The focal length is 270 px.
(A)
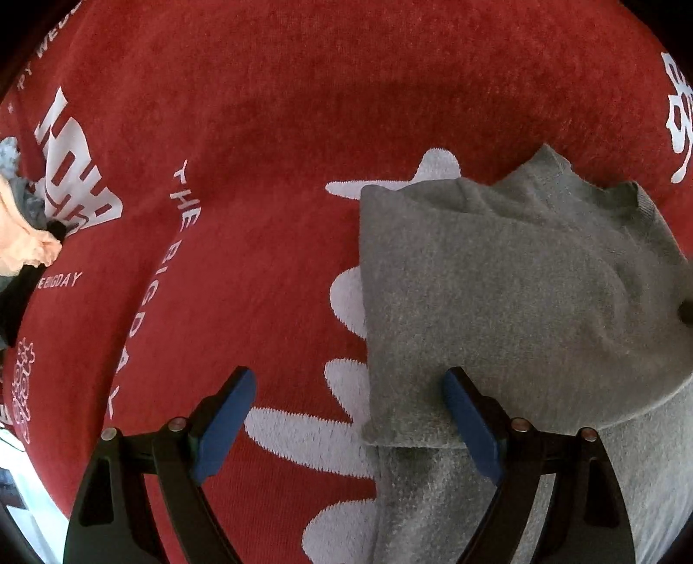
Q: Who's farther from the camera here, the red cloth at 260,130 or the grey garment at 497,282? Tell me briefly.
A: The red cloth sits farther back.
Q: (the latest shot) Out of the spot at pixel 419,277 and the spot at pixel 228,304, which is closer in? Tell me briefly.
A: Should be the spot at pixel 419,277.
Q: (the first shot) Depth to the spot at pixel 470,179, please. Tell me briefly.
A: That's 0.197 m.
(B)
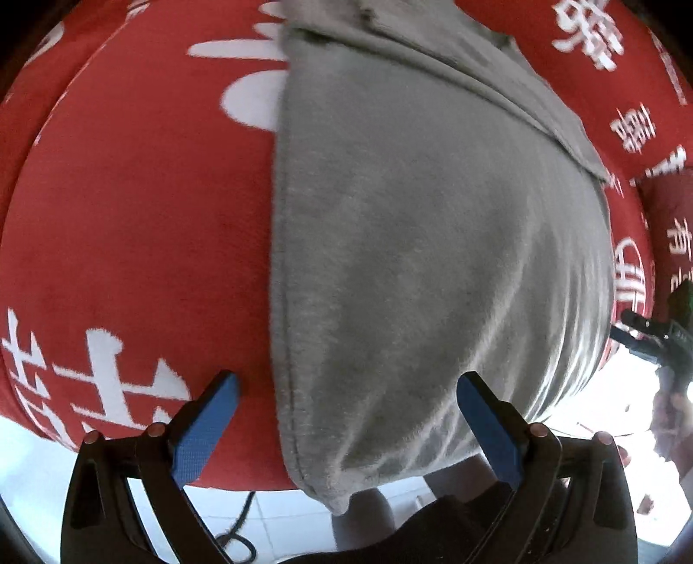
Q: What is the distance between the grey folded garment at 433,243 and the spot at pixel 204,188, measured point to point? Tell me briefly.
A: About 0.109 m, straight-line.
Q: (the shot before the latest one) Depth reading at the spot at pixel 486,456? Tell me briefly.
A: Depth: 0.066 m.
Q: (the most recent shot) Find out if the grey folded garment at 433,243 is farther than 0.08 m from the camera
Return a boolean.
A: true
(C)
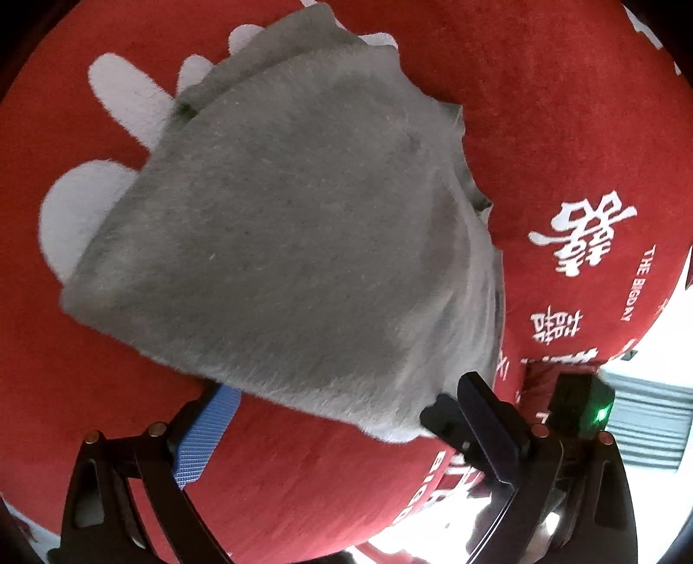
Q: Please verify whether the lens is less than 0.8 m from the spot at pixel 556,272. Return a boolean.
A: true
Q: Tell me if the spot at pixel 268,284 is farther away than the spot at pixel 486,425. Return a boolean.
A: true
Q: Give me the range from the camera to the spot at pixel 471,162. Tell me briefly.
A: Maybe 0.258 m.
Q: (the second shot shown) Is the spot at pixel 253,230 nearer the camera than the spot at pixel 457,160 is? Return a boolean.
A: true
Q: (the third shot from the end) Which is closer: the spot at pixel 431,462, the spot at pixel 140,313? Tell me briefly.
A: The spot at pixel 431,462 is nearer the lens.
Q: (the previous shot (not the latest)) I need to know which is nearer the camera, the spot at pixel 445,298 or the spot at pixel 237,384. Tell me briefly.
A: It's the spot at pixel 237,384.
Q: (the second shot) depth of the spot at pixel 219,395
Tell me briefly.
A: It's 0.089 m away.
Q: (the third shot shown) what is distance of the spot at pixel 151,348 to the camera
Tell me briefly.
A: Around 0.078 m.
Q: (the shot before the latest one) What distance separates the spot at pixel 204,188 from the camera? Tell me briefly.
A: Close to 0.094 m.
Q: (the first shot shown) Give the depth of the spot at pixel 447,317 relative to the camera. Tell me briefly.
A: About 0.126 m.
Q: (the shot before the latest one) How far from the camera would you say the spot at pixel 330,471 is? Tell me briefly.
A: About 0.107 m.
